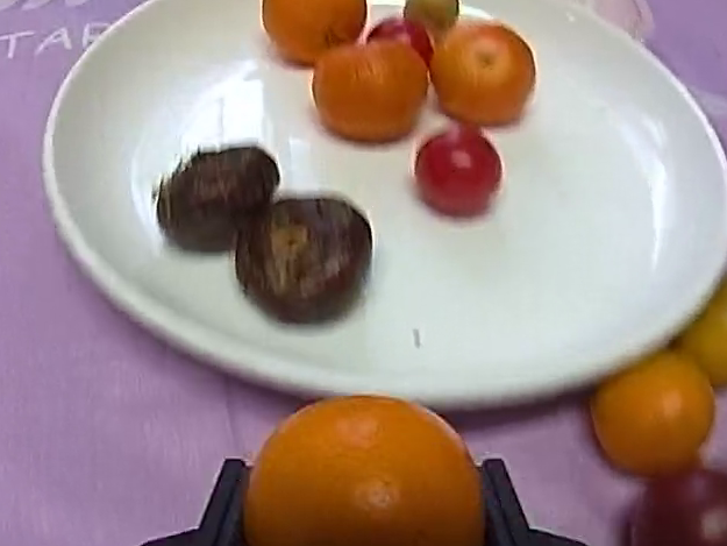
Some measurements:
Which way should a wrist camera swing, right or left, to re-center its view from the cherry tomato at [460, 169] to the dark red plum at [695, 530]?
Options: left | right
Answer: right
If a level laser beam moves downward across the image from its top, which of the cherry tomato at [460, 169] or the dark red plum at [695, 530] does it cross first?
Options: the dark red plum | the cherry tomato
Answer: the cherry tomato
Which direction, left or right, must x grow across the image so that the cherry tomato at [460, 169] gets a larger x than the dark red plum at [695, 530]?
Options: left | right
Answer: left
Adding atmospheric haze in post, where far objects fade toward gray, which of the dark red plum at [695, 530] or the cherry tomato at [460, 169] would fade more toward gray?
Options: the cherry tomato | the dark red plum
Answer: the cherry tomato
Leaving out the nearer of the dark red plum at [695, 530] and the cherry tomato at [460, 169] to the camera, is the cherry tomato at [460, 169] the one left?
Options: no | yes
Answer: yes
